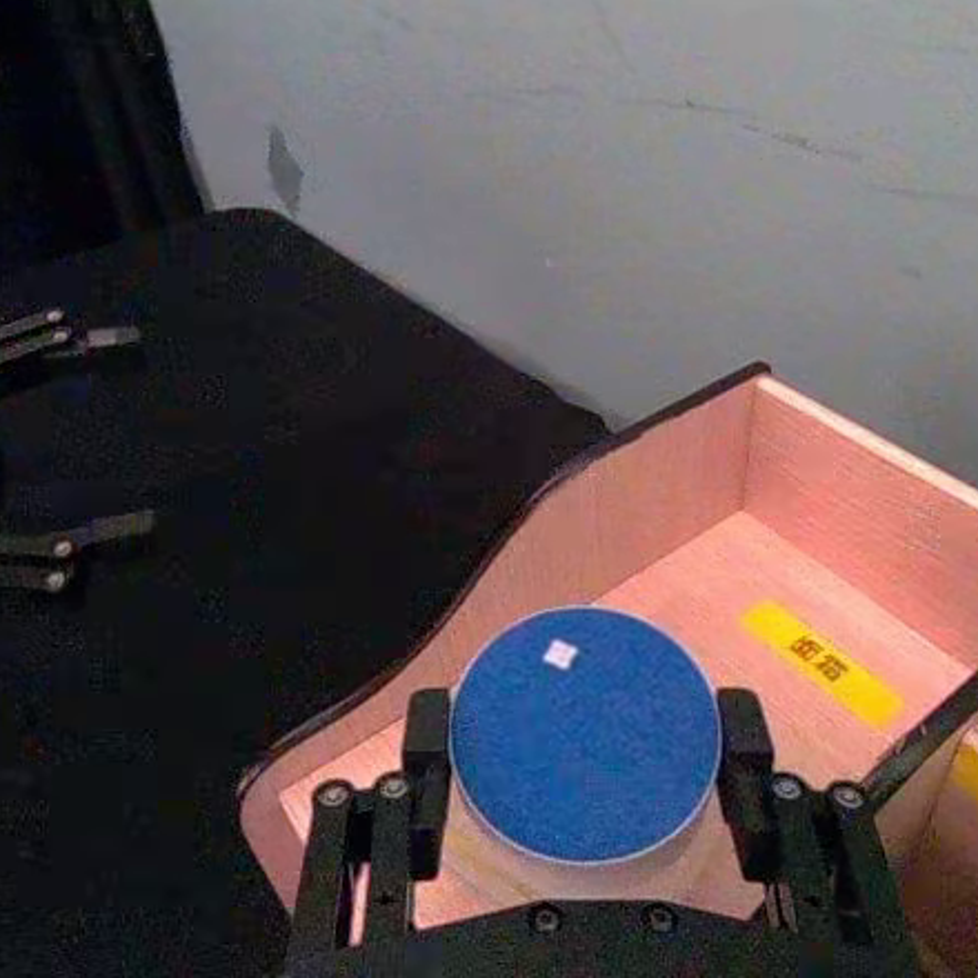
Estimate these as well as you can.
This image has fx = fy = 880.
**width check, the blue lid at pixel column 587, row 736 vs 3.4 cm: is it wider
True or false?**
true

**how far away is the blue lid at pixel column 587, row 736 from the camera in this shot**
151 mm

